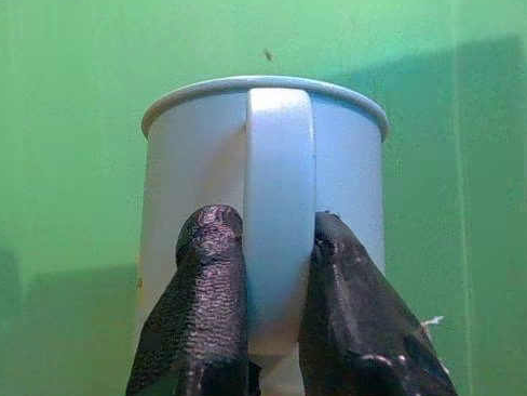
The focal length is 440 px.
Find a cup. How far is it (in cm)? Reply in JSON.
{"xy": [281, 148], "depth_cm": 8.3}
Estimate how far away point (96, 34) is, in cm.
38.4
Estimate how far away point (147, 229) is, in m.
0.135
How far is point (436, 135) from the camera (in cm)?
35.4
